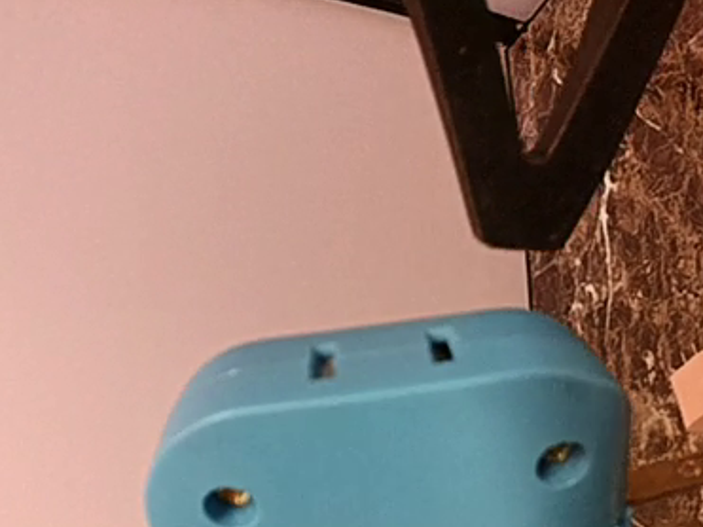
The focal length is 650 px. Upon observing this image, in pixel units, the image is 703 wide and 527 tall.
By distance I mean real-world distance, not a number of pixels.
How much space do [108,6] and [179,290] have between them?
14.56 inches

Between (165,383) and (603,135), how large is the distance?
537mm

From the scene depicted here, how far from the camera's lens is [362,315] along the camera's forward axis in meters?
0.655

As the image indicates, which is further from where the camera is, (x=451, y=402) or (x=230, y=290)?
(x=230, y=290)

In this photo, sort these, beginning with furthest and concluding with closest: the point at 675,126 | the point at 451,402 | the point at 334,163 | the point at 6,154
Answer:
the point at 334,163, the point at 6,154, the point at 675,126, the point at 451,402

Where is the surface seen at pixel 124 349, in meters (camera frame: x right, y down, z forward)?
(-0.210, 0.078, 0.572)

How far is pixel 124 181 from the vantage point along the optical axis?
631mm

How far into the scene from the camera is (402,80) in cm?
79.0

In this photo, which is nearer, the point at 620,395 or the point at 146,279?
the point at 620,395

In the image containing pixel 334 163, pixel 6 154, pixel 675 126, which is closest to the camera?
pixel 675 126

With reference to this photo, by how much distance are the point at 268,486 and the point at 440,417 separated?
0.019 metres

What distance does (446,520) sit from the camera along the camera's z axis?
65 mm

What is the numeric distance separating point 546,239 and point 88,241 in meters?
0.576

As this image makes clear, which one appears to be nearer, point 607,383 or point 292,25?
point 607,383

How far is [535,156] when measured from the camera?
0.095 m

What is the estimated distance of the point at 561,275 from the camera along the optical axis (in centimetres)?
62.6

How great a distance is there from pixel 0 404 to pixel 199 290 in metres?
0.219

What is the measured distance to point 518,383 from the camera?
0.199ft

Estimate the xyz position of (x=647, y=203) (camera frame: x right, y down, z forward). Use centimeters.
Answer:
(25.0, -5.2, 51.1)

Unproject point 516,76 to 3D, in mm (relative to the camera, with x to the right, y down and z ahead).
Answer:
(205, -234, 773)

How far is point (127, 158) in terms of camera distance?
2.103ft

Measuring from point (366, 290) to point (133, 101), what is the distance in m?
0.325

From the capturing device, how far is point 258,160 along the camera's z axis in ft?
2.255
